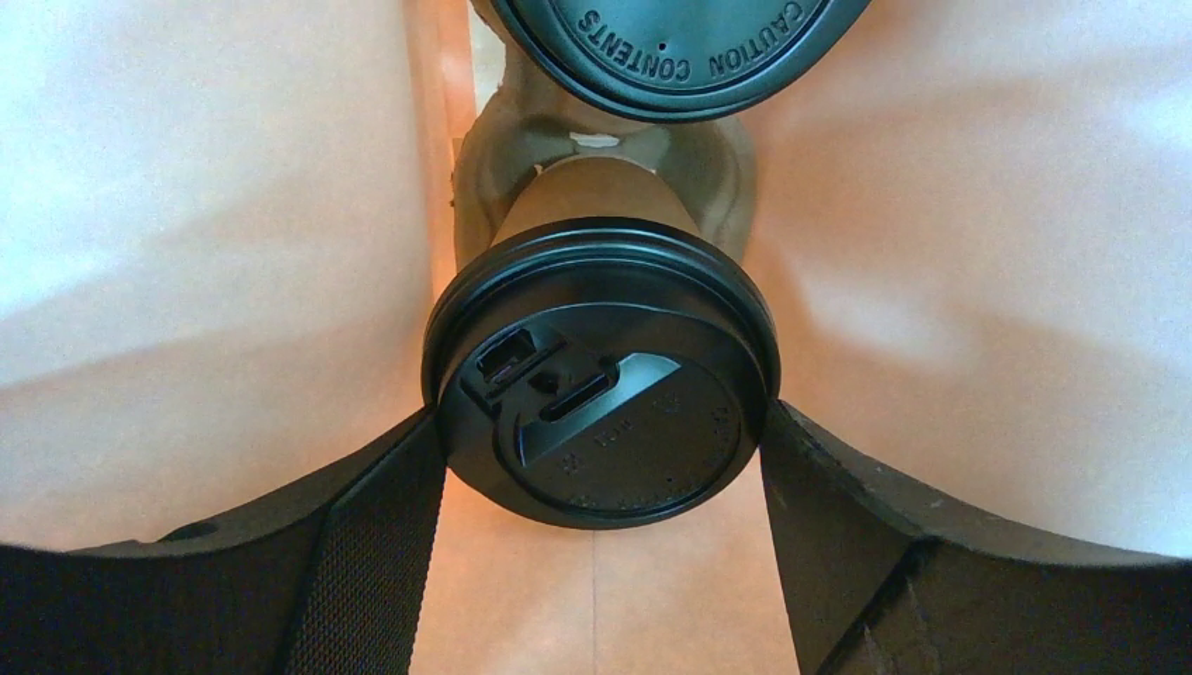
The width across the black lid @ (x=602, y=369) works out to 7.8 cm.
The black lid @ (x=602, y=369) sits 12.2 cm from the camera.
